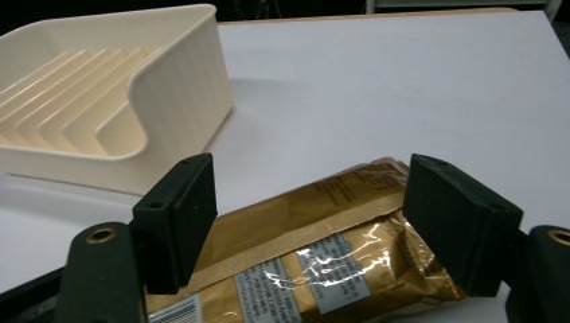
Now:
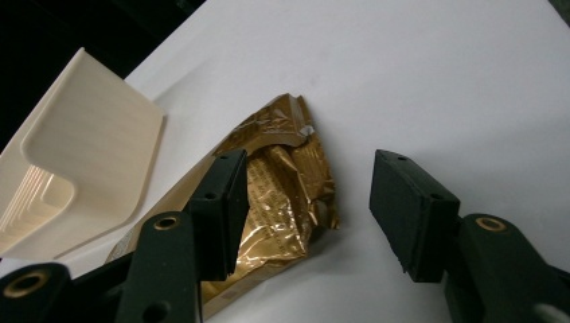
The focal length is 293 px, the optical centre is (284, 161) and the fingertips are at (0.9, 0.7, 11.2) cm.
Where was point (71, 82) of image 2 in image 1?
[194, 36]
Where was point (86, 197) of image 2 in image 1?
[147, 155]
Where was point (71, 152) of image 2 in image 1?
[161, 105]
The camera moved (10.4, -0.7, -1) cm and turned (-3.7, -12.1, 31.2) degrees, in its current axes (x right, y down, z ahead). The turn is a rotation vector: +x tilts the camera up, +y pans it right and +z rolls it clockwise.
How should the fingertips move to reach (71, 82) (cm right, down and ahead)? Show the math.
Same point in image 1: (194, 36)
Lens distortion: small
Corrected for the turn = (194, 36) rotated by (3.7, 12.1, -31.2) degrees = (201, 69)
Parallax in x = 201 - 71 = 130 px
Pixels from centre = 201 - 284 = -83 px
Depth = (focal length * move right - pixels from centre * move ahead) / parallax = (293 * 10.4 - (-83) * (-1)) / 130 = (3047.2 - 83) / 130 = 2964.2 / 130 = 22.8 cm
Right of the camera = (x - centre x) * depth / focal length = (71 - 284) * 22.8 / 293 = -16.6 cm
Down from the camera = (y - centre y) * depth / focal length = (82 - 161) * 22.8 / 293 = -6.1 cm
From the fingertips = (right, down, depth) - fingertips = (-16.6, -6.1, 22.8) - (0.9, 0.7, 11.2) = (-17.5, -6.8, 11.6) cm
Between the fingers? no
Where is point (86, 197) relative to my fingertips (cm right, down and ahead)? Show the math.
Same point in image 1: (147, 155)
Lens distortion: small
Corrected for the turn = (147, 155) rotated by (3.7, 12.1, -31.2) degrees = (225, 189)
Parallax in x = 225 - 86 = 139 px
Pixels from centre = 225 - 284 = -59 px
Depth = (focal length * move right - pixels from centre * move ahead) / parallax = (293 * 10.4 - (-59) * (-1)) / 139 = (3047.2 - 59) / 139 = 2988.2 / 139 = 21.5 cm
Right of the camera ~ -14.7 cm
Down from the camera ~ 2.7 cm
From the fingertips = (right, down, depth) - fingertips = (-14.7, 2.7, 21.5) - (0.9, 0.7, 11.2) = (-15.6, 2.0, 10.3) cm
Between the fingers? no
